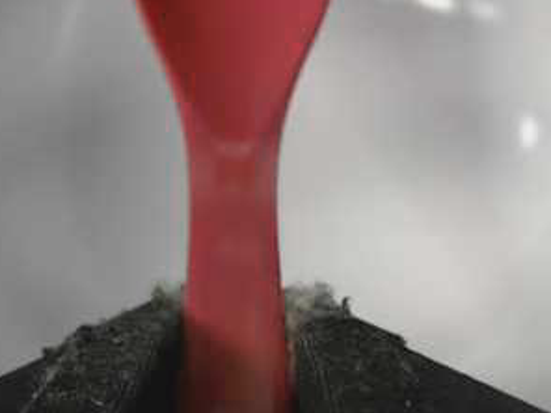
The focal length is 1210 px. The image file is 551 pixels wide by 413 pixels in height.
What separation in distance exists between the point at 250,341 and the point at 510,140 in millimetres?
123

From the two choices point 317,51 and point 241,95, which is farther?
point 317,51

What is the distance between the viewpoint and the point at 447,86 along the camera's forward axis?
0.881ft

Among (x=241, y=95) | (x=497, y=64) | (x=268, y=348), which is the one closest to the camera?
(x=268, y=348)

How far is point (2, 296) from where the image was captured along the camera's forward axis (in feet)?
0.80

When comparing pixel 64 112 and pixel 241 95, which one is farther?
pixel 64 112

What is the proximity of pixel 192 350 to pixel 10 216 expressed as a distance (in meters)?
0.11

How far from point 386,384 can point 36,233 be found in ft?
0.53

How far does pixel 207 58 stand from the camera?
0.18 m

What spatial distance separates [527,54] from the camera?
9.98 inches

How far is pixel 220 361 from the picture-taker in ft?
0.49

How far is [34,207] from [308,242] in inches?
2.40

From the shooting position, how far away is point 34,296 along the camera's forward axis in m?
0.25

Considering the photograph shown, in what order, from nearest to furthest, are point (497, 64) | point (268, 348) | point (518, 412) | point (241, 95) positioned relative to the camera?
point (518, 412)
point (268, 348)
point (241, 95)
point (497, 64)

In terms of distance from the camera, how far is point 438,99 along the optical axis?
27.0 cm

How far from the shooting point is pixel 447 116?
0.27 metres

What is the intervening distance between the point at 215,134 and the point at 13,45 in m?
0.10

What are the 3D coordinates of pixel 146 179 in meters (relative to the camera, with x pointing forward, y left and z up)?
(0.275, 0.029, 0.006)

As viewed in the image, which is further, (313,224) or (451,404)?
(313,224)

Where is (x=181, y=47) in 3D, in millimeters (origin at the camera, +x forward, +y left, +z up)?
(178, 14, 23)

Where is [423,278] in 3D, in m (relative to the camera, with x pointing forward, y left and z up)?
(0.261, -0.032, -0.015)

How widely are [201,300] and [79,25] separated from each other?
0.417 feet

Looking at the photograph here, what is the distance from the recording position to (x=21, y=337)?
0.790 ft
